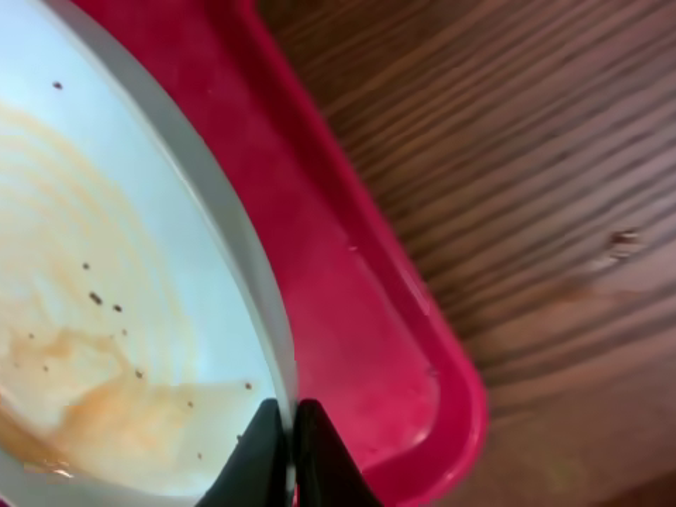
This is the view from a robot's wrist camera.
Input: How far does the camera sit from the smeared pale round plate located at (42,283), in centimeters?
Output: From the lens, the smeared pale round plate located at (42,283) is about 12.5 centimeters away.
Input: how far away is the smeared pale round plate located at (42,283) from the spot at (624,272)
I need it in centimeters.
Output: Between the spot at (624,272) and the smeared pale round plate located at (42,283), the distance is 19.8 centimeters.
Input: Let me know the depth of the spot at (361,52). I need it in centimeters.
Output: Seen from the camera, the spot at (361,52) lies at a depth of 15.1 centimeters.
